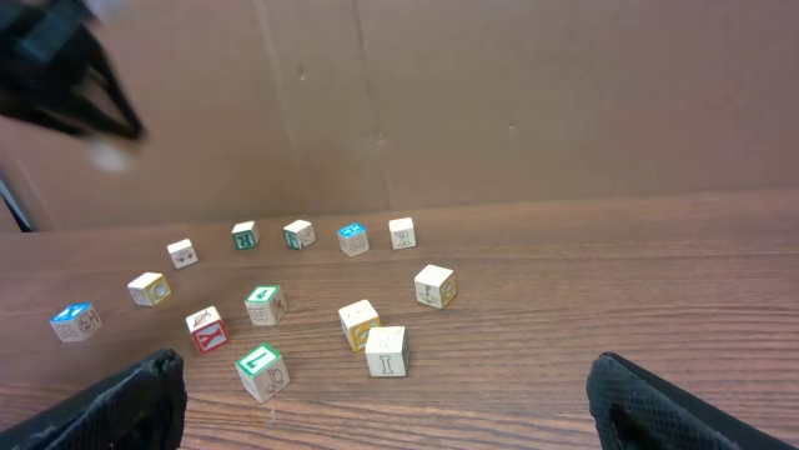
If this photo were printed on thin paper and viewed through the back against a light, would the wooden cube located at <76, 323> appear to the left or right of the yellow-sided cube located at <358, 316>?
right
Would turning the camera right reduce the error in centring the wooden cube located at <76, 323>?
no
